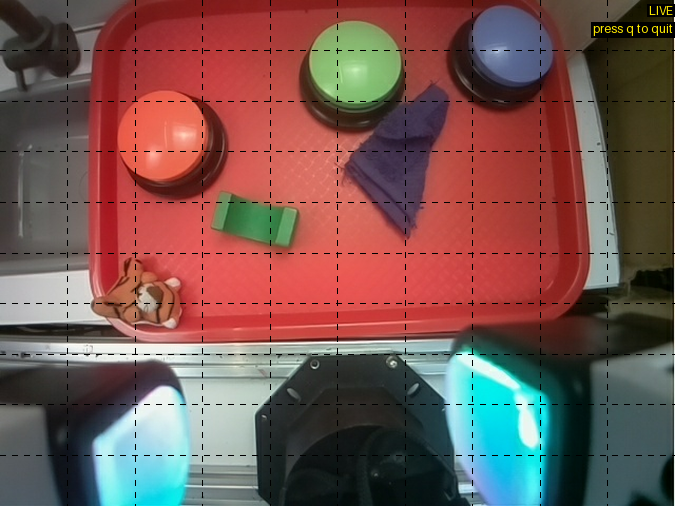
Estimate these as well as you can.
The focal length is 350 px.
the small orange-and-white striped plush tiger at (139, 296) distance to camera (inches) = 10.2
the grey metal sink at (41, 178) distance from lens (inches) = 12.4
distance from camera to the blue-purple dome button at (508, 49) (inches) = 10.5
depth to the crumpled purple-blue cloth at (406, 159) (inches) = 10.9
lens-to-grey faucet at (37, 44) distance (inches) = 10.5
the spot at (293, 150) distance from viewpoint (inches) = 11.5
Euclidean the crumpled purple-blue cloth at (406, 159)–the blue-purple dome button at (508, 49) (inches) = 4.9
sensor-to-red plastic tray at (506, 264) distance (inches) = 11.4
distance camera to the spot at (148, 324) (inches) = 10.9
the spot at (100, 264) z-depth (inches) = 10.9
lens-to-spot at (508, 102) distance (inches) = 11.3
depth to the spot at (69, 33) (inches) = 11.1
